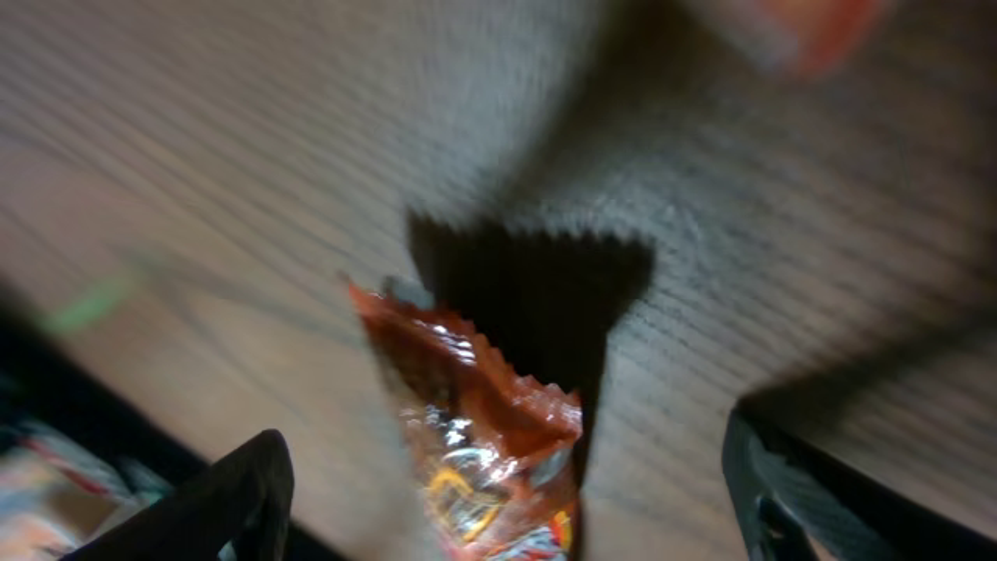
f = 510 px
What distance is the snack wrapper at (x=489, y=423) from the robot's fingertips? It measures 0.7cm.
